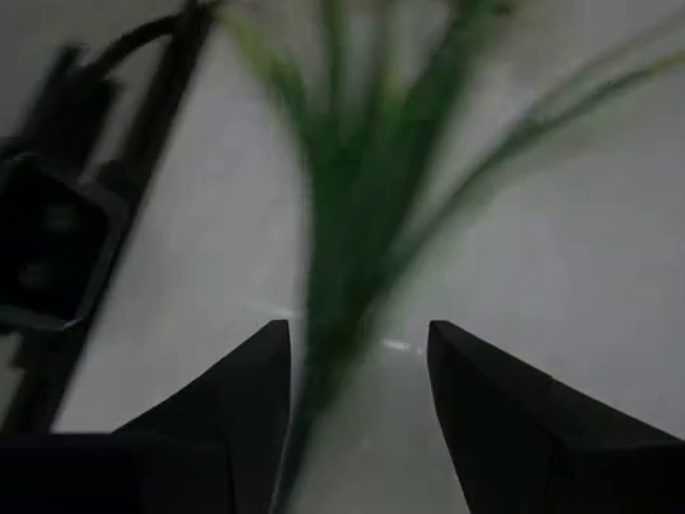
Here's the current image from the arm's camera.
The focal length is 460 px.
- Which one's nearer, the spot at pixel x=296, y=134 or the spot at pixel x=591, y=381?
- The spot at pixel x=591, y=381.
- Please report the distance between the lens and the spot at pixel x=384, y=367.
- 13.4 cm.
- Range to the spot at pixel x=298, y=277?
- 14.3 cm.
